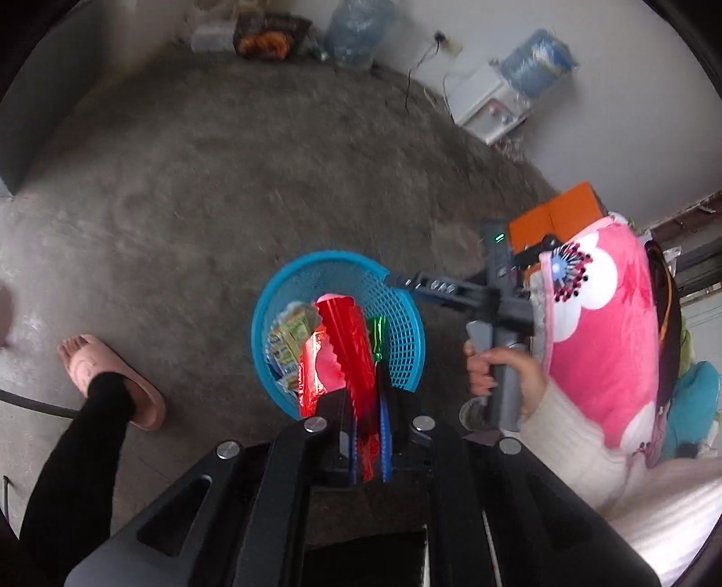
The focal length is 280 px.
**I'm wondering how far the red foil wrapper seen at x=350, y=357 is from the grey concrete floor seen at x=217, y=171. (Unit: centimeters)**
69 centimeters

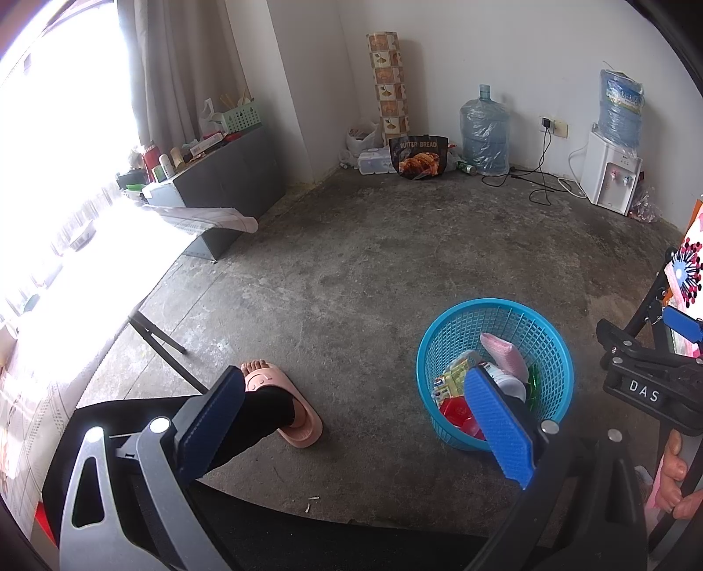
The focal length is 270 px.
**I'm wondering how far the point at x=280, y=258 is from the blue basket seen at x=544, y=347. (Unit: centimeters)**
86 centimeters

